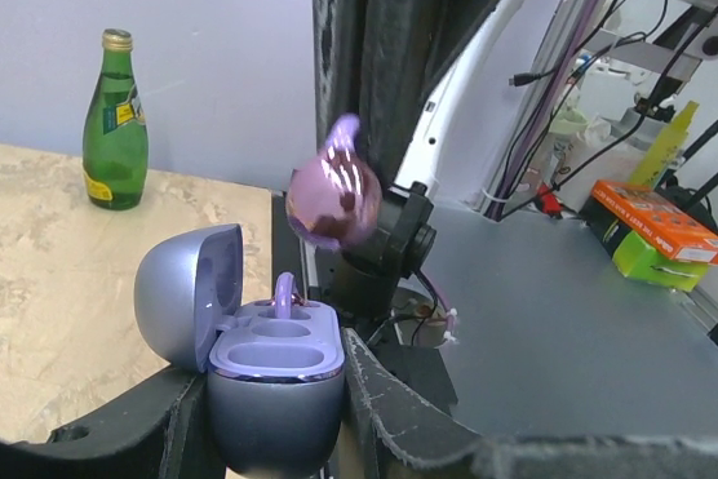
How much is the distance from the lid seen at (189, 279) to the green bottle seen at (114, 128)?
Roughly 47.7 cm in a straight line.
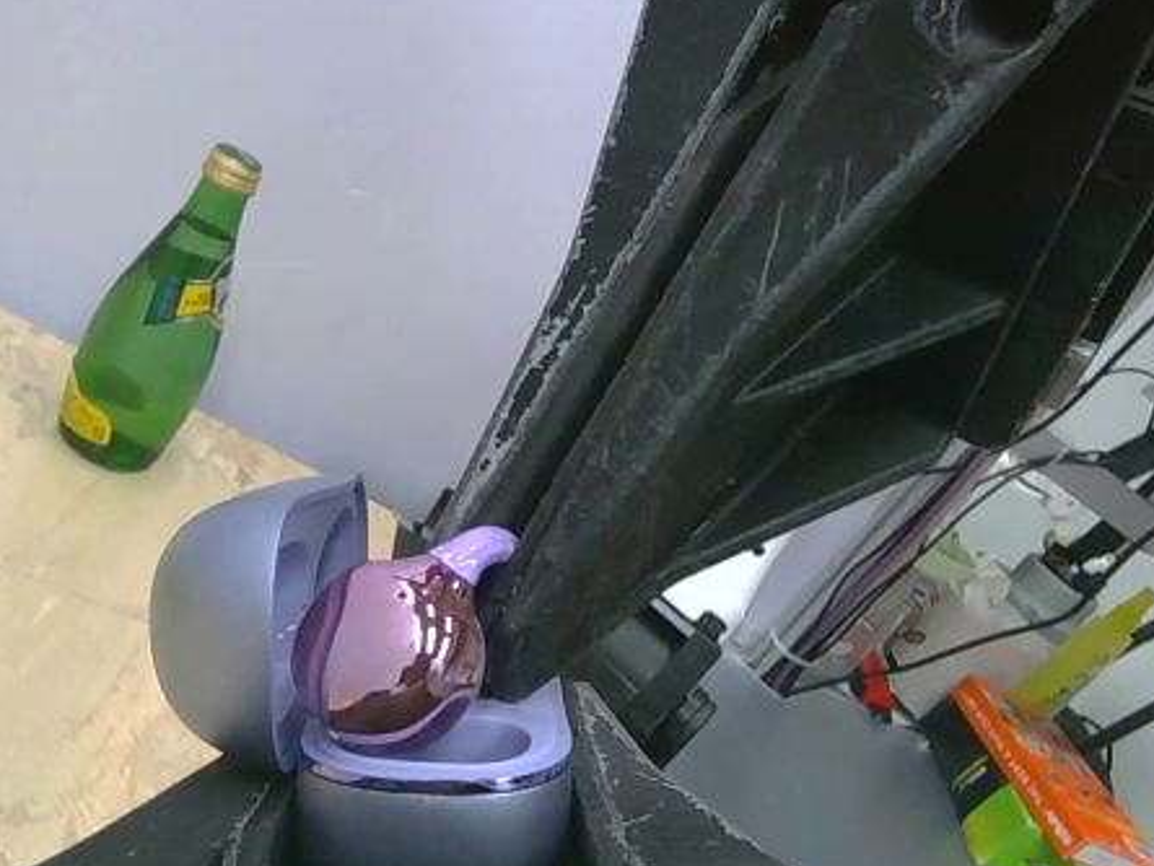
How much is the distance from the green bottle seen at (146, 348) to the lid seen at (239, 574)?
Roughly 47.8 cm in a straight line.
